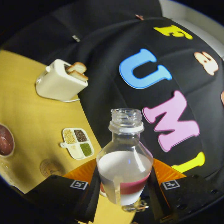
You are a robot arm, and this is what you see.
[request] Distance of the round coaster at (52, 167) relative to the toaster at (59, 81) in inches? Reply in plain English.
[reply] approx 13.8 in
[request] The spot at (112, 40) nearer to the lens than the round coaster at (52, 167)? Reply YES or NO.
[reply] NO.
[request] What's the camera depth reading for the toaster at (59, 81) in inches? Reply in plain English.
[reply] I'd estimate 13.7 in.
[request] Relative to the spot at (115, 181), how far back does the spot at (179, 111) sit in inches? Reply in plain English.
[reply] Depth difference is 17.3 in.
